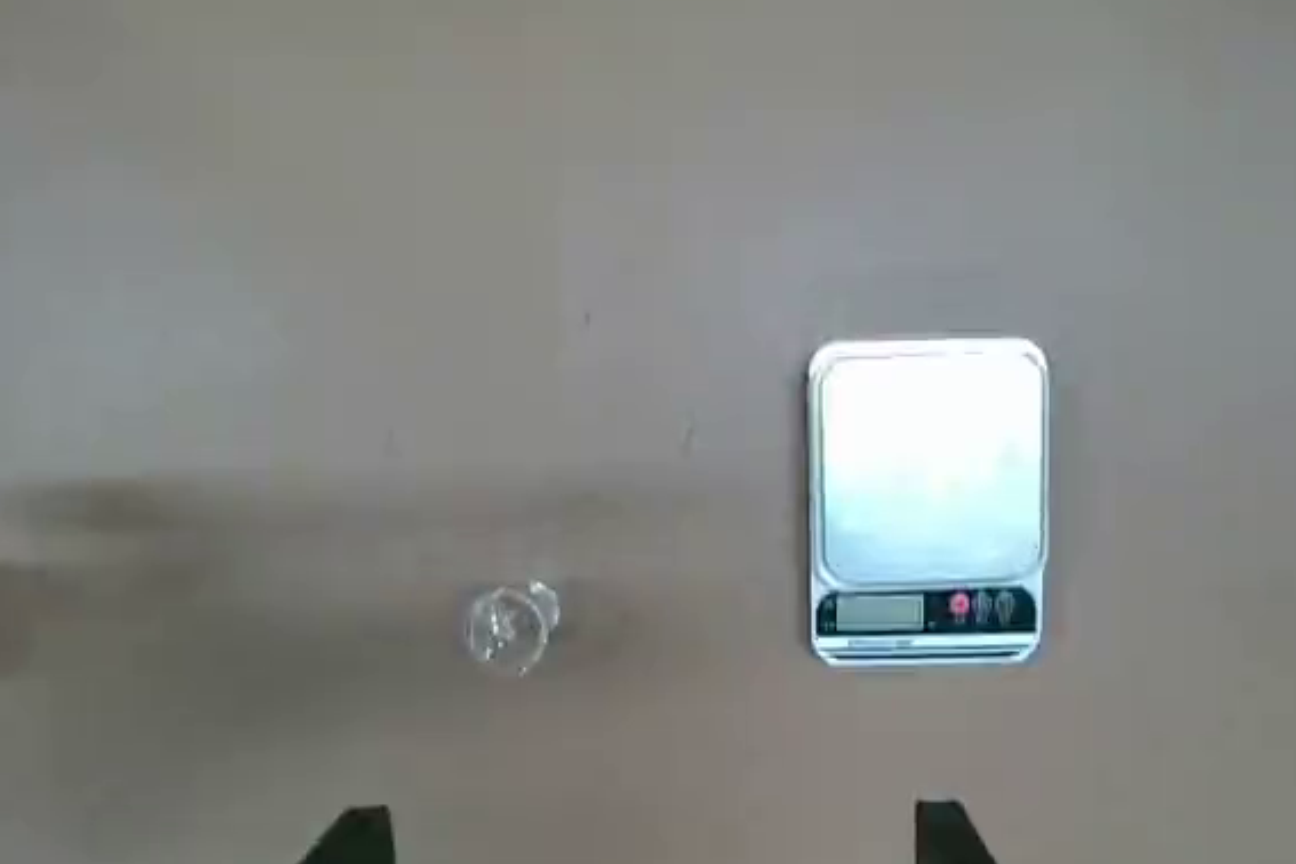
<question>Would a ruler show the white electronic scale at pixel (x=929, y=504) as wider than 25 centimetres? (yes/no)</question>
<answer>no</answer>
<question>What depth would a depth sensor at the camera report for the white electronic scale at pixel (x=929, y=504)? Tell me briefly.</question>
<answer>I'd say 54.0 centimetres.</answer>
<question>Measure the white electronic scale at pixel (x=929, y=504) for me, longest side. Tell me briefly.</question>
<answer>Roughly 20.5 centimetres.</answer>
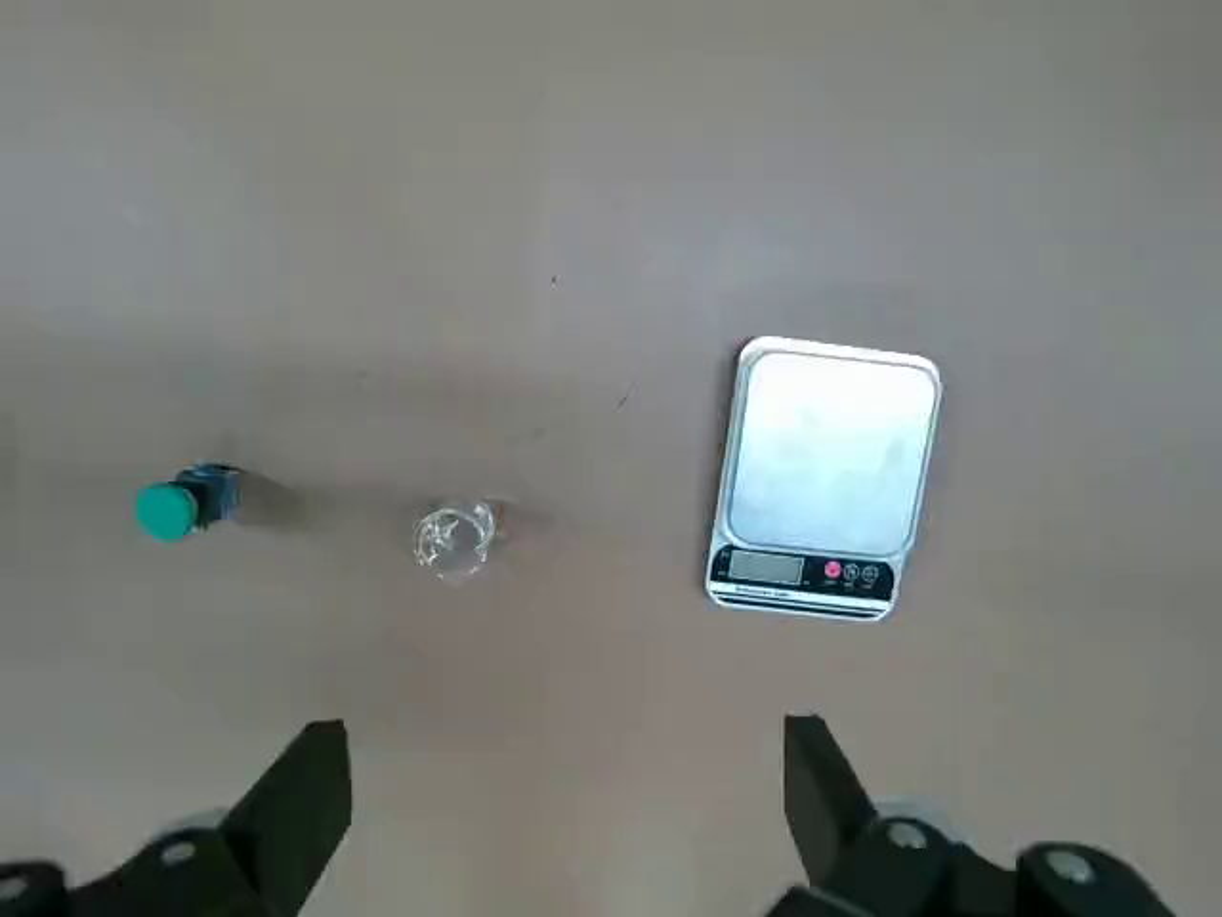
<question>What depth would a depth sensor at the camera report for the white electronic scale at pixel (x=825, y=476)? Tell me briefly.</question>
<answer>I'd say 52.9 centimetres.</answer>
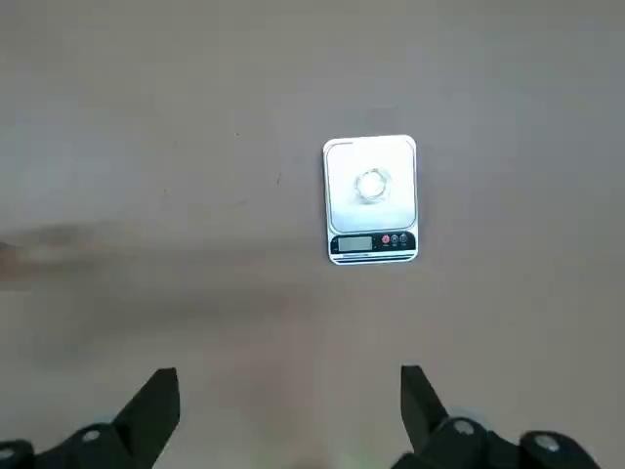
<question>What depth would a depth sensor at the camera report for the white electronic scale at pixel (x=341, y=210)? Tell me briefly.</question>
<answer>I'd say 60.4 centimetres.</answer>
